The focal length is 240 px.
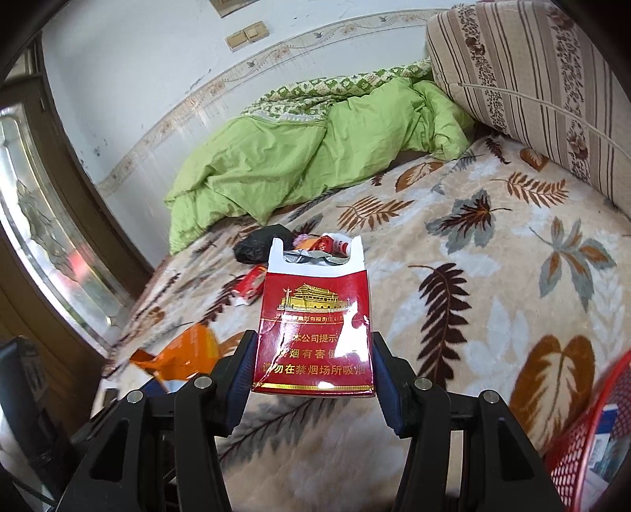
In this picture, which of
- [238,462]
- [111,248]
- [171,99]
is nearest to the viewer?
[238,462]

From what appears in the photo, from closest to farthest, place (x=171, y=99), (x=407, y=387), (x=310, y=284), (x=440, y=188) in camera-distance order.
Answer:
(x=407, y=387), (x=310, y=284), (x=440, y=188), (x=171, y=99)

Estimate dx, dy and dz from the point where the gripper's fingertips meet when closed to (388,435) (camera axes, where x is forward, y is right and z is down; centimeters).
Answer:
(3.3, 6.4, 10.1)

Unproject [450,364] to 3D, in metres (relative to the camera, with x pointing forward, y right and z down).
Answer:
(0.180, 0.125, 0.083)

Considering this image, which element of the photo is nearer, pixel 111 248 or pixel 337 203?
pixel 337 203

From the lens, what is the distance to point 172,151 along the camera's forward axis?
879 millimetres

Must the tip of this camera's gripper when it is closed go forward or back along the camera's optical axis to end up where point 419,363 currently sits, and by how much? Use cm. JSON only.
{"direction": "forward", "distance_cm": 6.9}

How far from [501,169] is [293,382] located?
567mm

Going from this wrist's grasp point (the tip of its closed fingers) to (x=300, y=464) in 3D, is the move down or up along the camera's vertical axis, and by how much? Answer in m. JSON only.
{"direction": "down", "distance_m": 0.140}

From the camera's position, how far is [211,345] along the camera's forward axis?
168mm

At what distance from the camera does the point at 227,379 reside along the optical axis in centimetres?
8.1

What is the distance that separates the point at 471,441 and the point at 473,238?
30.5cm

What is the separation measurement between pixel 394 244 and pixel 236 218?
579 millimetres

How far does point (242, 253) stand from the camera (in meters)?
0.458

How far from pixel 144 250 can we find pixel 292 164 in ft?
3.303

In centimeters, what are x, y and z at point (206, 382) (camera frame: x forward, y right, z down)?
(7.5, -3.8, 4.0)

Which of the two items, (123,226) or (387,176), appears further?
(123,226)

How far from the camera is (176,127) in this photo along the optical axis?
2.679ft

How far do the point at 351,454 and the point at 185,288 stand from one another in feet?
1.826

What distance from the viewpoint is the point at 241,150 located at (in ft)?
2.029

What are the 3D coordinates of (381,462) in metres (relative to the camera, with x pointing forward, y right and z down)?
(0.148, 0.058, 0.158)

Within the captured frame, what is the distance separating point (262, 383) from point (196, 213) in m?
0.747

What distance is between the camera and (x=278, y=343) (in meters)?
0.109

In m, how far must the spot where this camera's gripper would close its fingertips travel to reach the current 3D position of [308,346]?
0.022

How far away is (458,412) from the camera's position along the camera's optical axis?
0.062 meters

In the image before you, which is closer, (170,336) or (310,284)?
(310,284)

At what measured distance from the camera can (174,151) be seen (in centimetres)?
88.3
